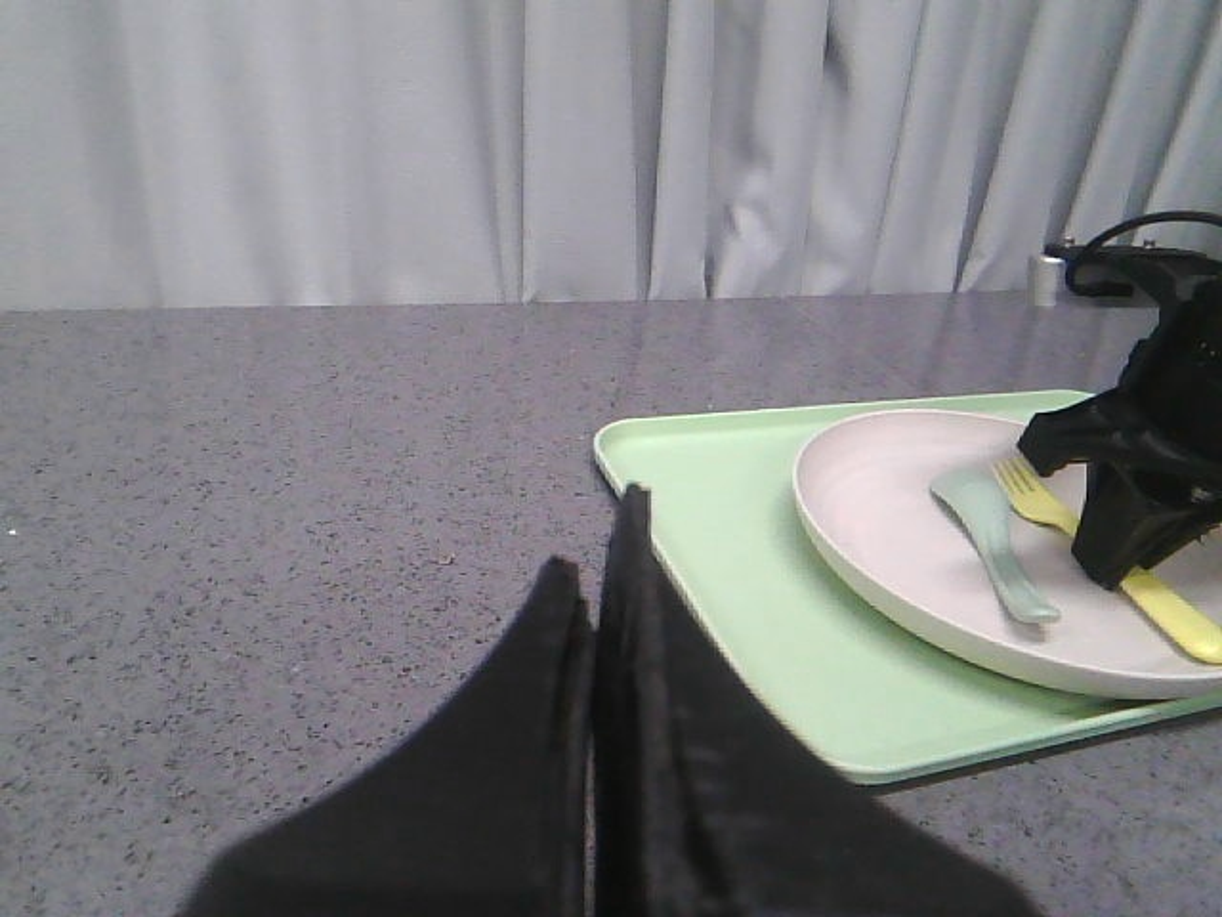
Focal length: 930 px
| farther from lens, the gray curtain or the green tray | the gray curtain |
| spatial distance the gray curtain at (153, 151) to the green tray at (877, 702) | 22 in |
